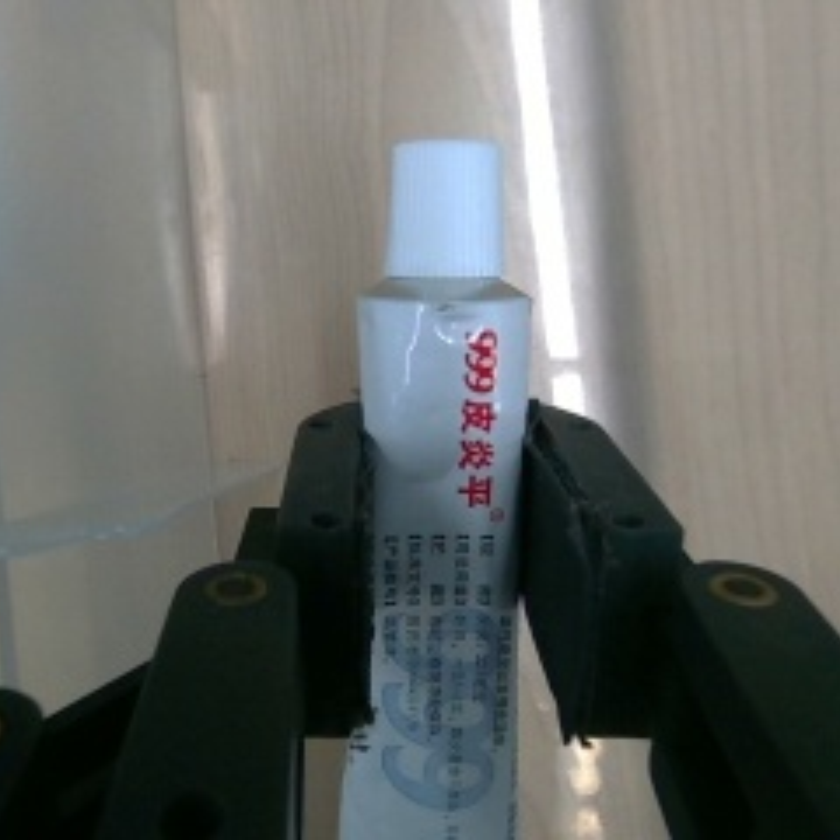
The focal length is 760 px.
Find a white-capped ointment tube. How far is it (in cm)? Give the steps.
Position in the image: (442, 316)
Endpoints: (377, 488), (516, 493)
Size in the image = √((516 − 377)² + (493 − 488)²) = 139 px
Actual size ≈ 1.7 cm
Depth = focal length × actual size ÷ size in the image = 760 × 1.7 ÷ 139 = 9.3 cm
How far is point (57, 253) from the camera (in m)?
0.168
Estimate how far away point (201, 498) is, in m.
0.168
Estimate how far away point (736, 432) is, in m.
0.166
